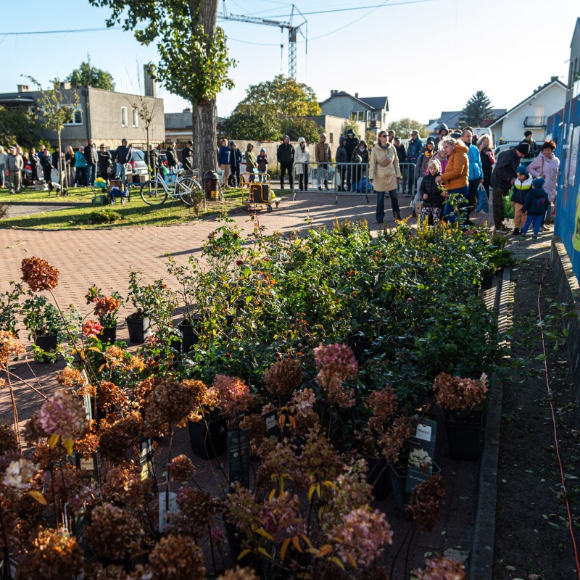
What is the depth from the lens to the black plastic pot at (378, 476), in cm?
353.7
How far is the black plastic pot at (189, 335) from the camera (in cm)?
609.8
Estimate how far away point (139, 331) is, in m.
6.46
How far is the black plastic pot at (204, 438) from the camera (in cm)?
407.4
